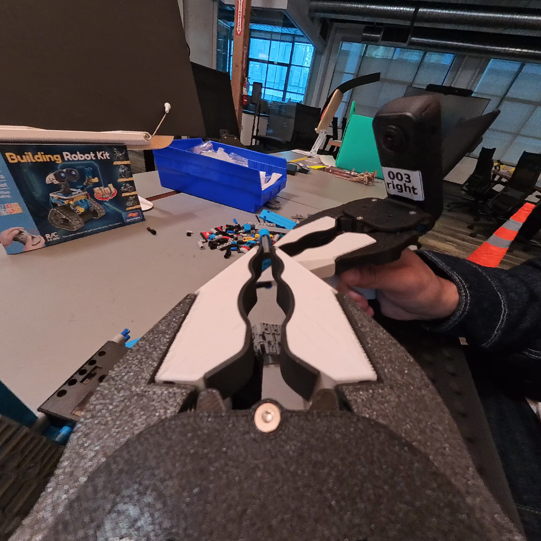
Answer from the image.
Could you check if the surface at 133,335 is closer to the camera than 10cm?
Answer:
no
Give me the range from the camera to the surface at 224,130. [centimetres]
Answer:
82.0
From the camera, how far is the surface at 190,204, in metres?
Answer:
0.529
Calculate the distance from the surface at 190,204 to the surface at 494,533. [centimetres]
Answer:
57.4
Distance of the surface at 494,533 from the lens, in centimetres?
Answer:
4.0
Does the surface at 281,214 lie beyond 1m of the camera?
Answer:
no
